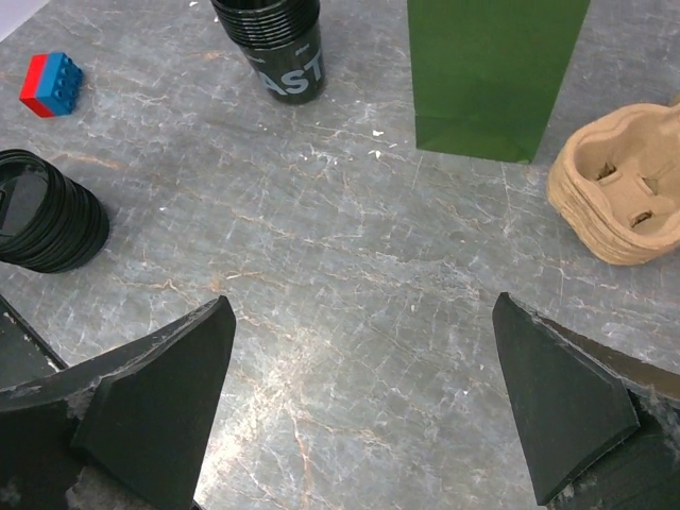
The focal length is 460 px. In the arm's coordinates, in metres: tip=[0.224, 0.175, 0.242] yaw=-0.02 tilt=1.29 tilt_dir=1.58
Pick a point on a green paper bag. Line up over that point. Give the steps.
Green paper bag: at (490, 45)
Where the gripper would land: (401, 392)
Gap right in the image ~ 0.075 m
Gap up in the image ~ 0.211 m
Image right, in the arm's axes = (cos(yaw), sin(yaw)) = (cos(-0.02), sin(-0.02)) = (1.000, -0.020)
Image up, in the arm's axes = (-sin(yaw), cos(yaw)) = (0.020, 1.000)
Move = gap right * image right + gap up * image up = 0.075 * (1.000, -0.020) + 0.211 * (0.020, 1.000) = (0.079, 0.209) m
Goal = tip + move = (0.224, 0.175) + (0.079, 0.209) = (0.303, 0.384) m
Distance to move = sqrt(0.079**2 + 0.209**2) = 0.223 m
Lined up already (within 0.02 m)? 0.223 >= 0.02, so no
